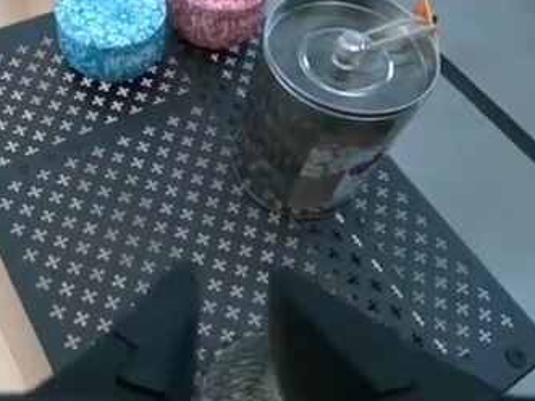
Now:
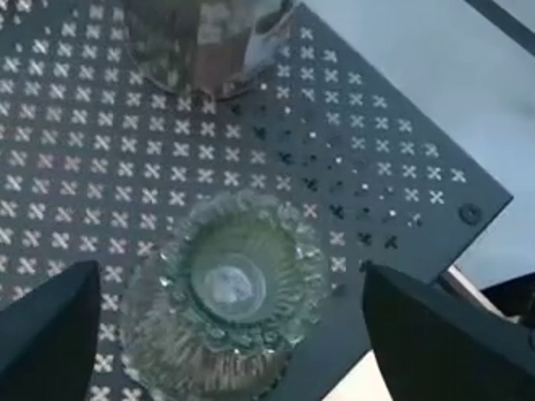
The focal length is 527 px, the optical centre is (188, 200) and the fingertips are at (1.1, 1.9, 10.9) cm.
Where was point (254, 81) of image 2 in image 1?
[335, 209]
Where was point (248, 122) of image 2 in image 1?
[325, 242]
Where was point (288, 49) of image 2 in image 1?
[366, 186]
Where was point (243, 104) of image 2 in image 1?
[322, 226]
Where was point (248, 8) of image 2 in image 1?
[347, 157]
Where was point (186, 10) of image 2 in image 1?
[297, 150]
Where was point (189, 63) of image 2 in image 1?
[288, 188]
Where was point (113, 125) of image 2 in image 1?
[213, 226]
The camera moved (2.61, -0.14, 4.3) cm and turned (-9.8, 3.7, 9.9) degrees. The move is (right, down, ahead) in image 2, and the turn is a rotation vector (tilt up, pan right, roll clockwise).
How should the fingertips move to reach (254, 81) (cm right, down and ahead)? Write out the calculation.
Same point in image 1: (335, 209)
Lens distortion: small
Without the rotation = (335, 209) rotated by (9.8, -3.7, -9.9) degrees = (293, 97)
Shift in x = 293 - 254 = 39 px
Pixels from centre = 293 - 188 = 105 px
Depth = (focal length * move right - pixels from centre * move ahead) / shift = (527 * 2.61 - 105 * 4.3) / 39 = (1375.47 - 451.5) / 39 = 923.97 / 39 = 23.7 cm
Right of the camera = (x - centre x) * depth / focal length = (254 - 188) * 23.7 / 527 = 3.0 cm
Down from the camera = (y - centre y) * depth / focal length = (81 - 200) * 23.7 / 527 = -5.4 cm
Offset = (right, down, depth) - fingertips = (3.0, -5.4, 23.7) - (1.1, 1.9, 10.9) = (1.9, -7.3, 12.8) cm
Between the fingers? no
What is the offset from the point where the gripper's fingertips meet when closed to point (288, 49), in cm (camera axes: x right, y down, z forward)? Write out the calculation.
Same point in image 1: (366, 186)
Lens distortion: small
Without the rotation = (366, 186) rotated by (9.8, -3.7, -9.9) degrees = (320, 68)
Shift in x = 320 - 288 = 32 px
Pixels from centre = 320 - 188 = 132 px
Depth = (focal length * move right - pixels from centre * move ahead) / shift = (527 * 2.61 - 132 * 4.3) / 32 = (1375.47 - 567.6) / 32 = 807.87 / 32 = 25.2 cm
Right of the camera = (x - centre x) * depth / focal length = (288 - 188) * 25.2 / 527 = 4.8 cm
Down from the camera = (y - centre y) * depth / focal length = (49 - 200) * 25.2 / 527 = -7.2 cm
Offset = (right, down, depth) - fingertips = (4.8, -7.2, 25.2) - (1.1, 1.9, 10.9) = (3.7, -9.1, 14.3) cm
Between the fingers? no
